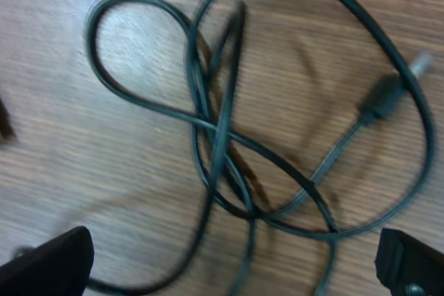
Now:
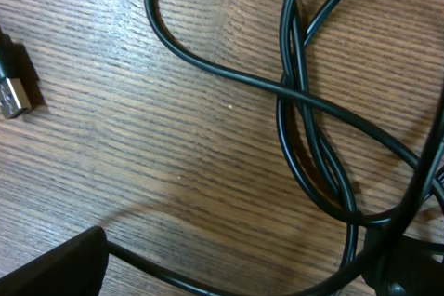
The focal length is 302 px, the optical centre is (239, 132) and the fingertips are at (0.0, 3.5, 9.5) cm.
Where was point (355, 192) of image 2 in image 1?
[260, 193]
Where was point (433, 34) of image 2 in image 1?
[309, 65]
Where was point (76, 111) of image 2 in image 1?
[39, 139]
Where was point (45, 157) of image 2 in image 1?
[17, 178]
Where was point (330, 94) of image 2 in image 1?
[235, 116]
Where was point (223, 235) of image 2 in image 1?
[161, 233]
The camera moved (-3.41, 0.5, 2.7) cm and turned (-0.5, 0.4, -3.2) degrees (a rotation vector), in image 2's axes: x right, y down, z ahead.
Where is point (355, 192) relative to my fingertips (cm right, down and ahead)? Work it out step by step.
In image 1: (260, 193)
Lens distortion: small
Corrected for the turn = (260, 193) rotated by (0.5, -0.4, 3.2) degrees = (254, 191)
Shift in x = 254 - 355 = -101 px
Pixels from centre = 254 - 239 = 15 px
Depth = (focal length × move right - pixels from centre × move ahead) / shift = (302 × (-3.41) - 15 × 2.7) / (-101) = (-1029.82 - 40.5) / (-101) = -1070.32 / (-101) = 10.6 cm
Right of the camera = (x - centre x) × depth / focal length = (355 - 239) × 10.6 / 302 = 4.1 cm
Down from the camera = (y - centre y) × depth / focal length = (192 - 132) × 10.6 / 302 = 2.1 cm
Offset = (right, down, depth) - fingertips = (4.1, 2.1, 10.6) - (0.0, 3.5, 9.5) = (4.1, -1.4, 1.1) cm
Is that point where the fingertips would close? no
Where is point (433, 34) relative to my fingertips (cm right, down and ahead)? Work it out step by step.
In image 1: (309, 65)
Lens distortion: small
Corrected for the turn = (309, 65) rotated by (0.5, -0.4, 3.2) degrees = (311, 66)
Shift in x = 311 - 433 = -122 px
Pixels from centre = 311 - 239 = 72 px
Depth = (focal length × move right - pixels from centre × move ahead) / shift = (302 × (-3.41) - 72 × 2.7) / (-122) = (-1029.82 - 194.4) / (-122) = -1224.22 / (-122) = 10.0 cm
Right of the camera = (x - centre x) × depth / focal length = (433 - 239) × 10.0 / 302 = 6.4 cm
Down from the camera = (y - centre y) × depth / focal length = (34 - 132) × 10.0 / 302 = -3.2 cm
Offset = (right, down, depth) - fingertips = (6.4, -3.2, 10.0) - (0.0, 3.5, 9.5) = (6.4, -6.7, 0.5) cm
Is that point where the fingertips would close? no
